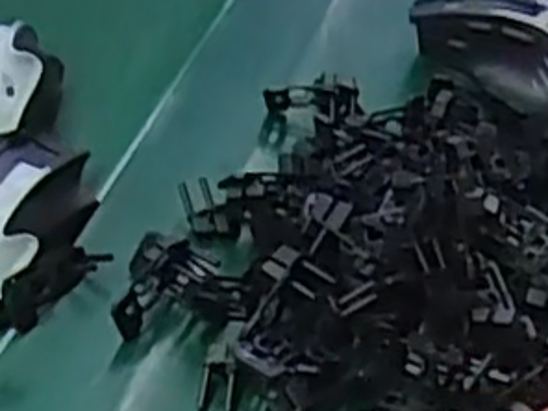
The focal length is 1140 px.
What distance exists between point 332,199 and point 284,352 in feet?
0.226

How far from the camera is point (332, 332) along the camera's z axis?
0.422 m

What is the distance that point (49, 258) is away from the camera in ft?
1.427

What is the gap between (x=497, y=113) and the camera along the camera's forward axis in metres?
0.527

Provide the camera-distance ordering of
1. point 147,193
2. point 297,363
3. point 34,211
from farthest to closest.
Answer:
point 147,193
point 34,211
point 297,363

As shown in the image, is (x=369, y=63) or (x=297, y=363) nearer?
(x=297, y=363)

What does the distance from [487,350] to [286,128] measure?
161 millimetres

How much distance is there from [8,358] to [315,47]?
12.77 inches

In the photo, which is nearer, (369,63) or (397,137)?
(397,137)

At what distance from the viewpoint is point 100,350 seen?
419mm

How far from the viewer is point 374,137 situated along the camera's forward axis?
1.605 ft

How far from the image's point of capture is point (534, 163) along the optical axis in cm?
49.0

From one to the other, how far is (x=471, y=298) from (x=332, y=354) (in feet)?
0.195

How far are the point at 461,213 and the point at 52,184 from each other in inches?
6.41

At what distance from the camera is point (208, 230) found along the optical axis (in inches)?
18.09

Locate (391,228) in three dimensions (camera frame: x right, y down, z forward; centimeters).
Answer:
(4.5, 0.9, 43.4)

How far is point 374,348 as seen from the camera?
16.31 inches

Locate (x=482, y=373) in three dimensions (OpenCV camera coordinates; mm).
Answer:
(73, 59, 401)

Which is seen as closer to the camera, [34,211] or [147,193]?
[34,211]

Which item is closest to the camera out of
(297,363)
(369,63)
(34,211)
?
(297,363)

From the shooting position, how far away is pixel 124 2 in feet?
4.081

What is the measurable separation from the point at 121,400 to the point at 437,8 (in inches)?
10.03

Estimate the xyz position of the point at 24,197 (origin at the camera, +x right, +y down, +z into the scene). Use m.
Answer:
(-0.096, -0.003, 0.439)
